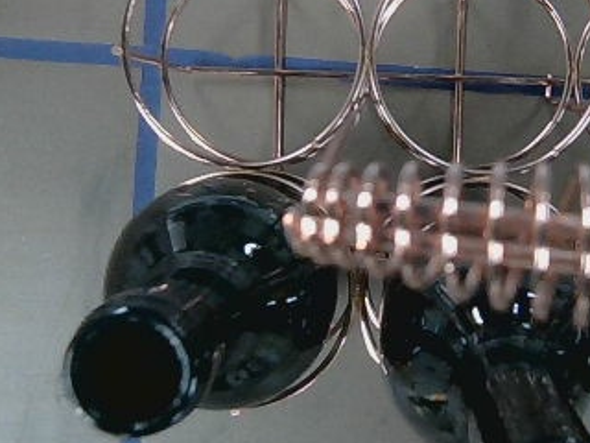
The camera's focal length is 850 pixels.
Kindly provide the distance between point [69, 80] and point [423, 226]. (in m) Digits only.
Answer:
0.360
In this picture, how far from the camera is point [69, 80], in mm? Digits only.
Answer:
433
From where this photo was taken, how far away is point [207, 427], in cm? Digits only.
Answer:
43.9
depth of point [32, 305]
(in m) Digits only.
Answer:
0.444
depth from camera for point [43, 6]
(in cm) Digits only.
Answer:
43.1
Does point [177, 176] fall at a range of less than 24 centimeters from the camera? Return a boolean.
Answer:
False
